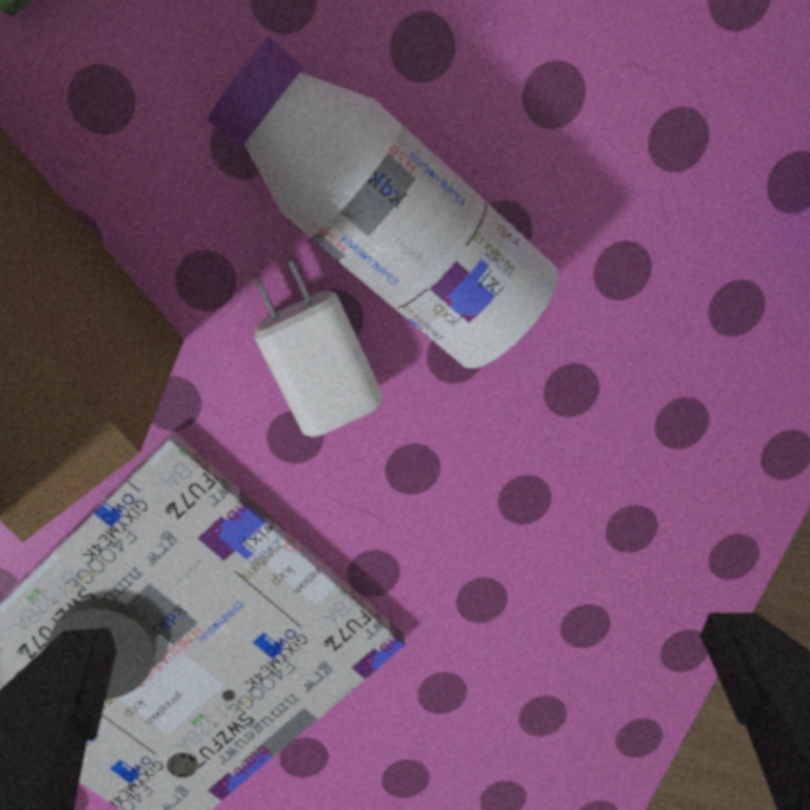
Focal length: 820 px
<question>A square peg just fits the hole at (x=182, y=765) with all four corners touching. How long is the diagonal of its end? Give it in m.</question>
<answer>0.013</answer>
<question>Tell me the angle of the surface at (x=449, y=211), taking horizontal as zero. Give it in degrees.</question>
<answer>32</answer>
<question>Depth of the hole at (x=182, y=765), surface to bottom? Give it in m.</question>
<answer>0.008</answer>
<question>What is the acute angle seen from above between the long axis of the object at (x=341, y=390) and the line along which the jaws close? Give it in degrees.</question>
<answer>67</answer>
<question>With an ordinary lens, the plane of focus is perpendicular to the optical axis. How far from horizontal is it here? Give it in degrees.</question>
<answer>21</answer>
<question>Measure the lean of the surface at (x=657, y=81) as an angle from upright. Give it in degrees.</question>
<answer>90</answer>
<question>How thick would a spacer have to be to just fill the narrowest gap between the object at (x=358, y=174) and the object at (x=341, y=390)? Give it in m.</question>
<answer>0.011</answer>
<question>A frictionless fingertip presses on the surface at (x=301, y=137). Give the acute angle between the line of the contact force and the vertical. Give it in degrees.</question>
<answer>22</answer>
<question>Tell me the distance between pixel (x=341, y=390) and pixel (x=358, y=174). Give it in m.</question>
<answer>0.075</answer>
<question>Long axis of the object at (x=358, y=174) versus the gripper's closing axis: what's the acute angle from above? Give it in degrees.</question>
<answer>42</answer>
